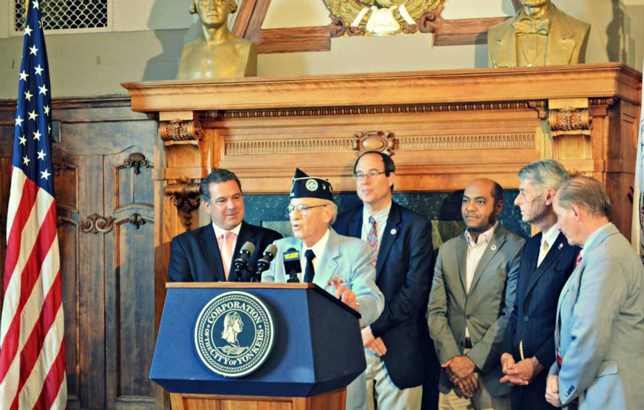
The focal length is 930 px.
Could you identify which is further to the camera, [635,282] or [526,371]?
[526,371]

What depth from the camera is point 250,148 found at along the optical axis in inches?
215

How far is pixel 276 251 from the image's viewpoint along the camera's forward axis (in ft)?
10.9

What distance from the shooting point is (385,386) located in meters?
4.71

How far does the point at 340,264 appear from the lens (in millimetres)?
4137

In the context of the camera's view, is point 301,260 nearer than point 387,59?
Yes

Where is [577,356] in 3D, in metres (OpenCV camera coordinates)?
(0.97, 0.58, 3.55)

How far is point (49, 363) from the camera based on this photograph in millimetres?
5301

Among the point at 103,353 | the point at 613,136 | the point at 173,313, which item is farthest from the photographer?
the point at 103,353

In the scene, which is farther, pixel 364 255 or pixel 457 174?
pixel 457 174

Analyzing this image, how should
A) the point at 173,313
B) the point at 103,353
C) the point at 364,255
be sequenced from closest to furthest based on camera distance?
the point at 173,313, the point at 364,255, the point at 103,353

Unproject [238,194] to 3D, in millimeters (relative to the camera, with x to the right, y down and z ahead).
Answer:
(-433, -55, 4855)

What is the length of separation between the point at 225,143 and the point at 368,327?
1.52m

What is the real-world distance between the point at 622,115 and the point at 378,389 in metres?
1.94

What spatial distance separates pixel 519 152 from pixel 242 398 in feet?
8.64

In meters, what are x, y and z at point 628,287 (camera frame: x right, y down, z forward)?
(1.17, 0.31, 3.56)

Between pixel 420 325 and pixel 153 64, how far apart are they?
2.45m

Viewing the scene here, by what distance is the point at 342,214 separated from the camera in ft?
16.7

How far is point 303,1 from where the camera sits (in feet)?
18.6

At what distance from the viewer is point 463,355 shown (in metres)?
4.59

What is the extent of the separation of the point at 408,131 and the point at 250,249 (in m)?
2.16

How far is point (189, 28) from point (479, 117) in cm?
194

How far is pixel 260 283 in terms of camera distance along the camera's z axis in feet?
10.3
